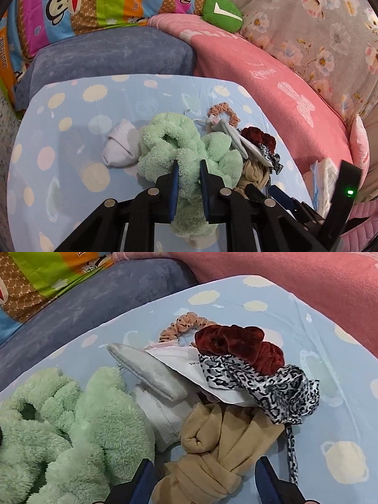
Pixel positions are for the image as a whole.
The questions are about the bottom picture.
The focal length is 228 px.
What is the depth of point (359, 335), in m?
0.305
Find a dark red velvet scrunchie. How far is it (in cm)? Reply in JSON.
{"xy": [241, 344], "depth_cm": 14.3}
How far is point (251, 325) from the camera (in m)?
0.260
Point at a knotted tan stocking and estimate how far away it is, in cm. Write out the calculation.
Pixel: (216, 458)
Opposite edges: (180, 440), (238, 486)
Size in pixels = sqrt((238 - 180)^2 + (486 - 440)^2) = 74 px
Real size ≈ 4.7 cm
Depth = focal length * real size / size in pixels = 228 * 4.7 / 74 = 14.5 cm
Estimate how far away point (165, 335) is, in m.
0.258
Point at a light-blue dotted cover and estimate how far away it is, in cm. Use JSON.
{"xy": [369, 424], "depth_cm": 15.5}
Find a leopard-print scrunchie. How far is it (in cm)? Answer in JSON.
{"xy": [270, 385], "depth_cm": 13.1}
